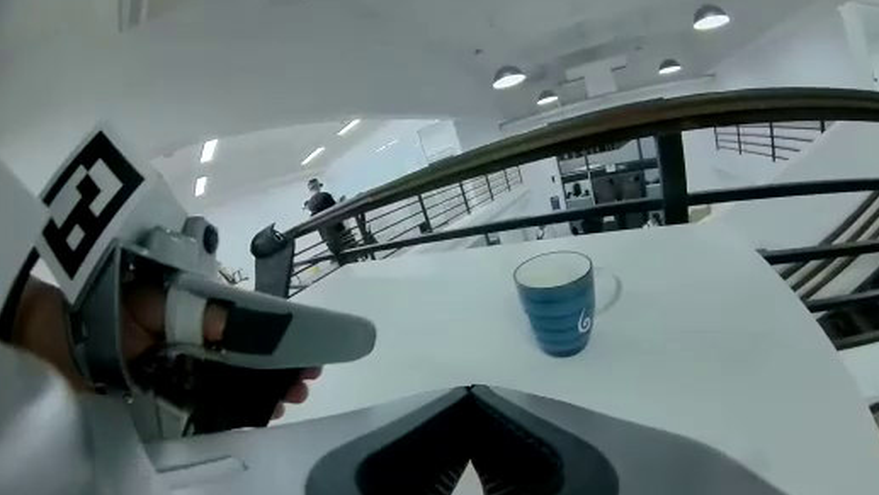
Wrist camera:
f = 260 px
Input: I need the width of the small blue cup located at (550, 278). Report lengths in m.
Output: Somewhere near 0.068 metres.
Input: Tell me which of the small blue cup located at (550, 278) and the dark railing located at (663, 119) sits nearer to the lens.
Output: The small blue cup sits closer.
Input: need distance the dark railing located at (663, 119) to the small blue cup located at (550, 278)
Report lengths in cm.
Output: Somewhere around 51.7 centimetres.
